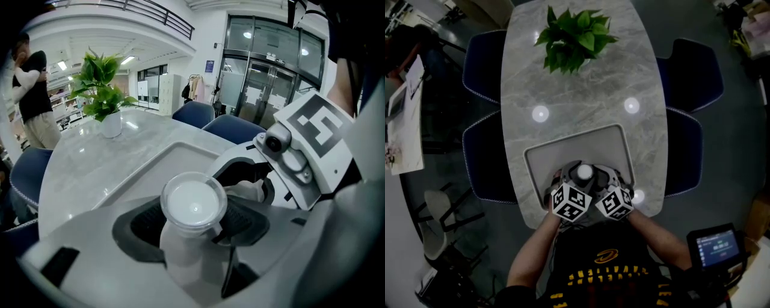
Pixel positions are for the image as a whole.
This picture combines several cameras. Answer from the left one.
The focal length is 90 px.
| the spot at column 115, row 134 depth value | 0.30 m |
| line length the spot at column 140, row 179 to the spot at column 115, row 134 | 0.27 m |
| depth reading for the spot at column 254, row 87 | 2.28 m |
| true distance the spot at column 161, row 94 to the spot at column 254, row 87 | 3.77 m |
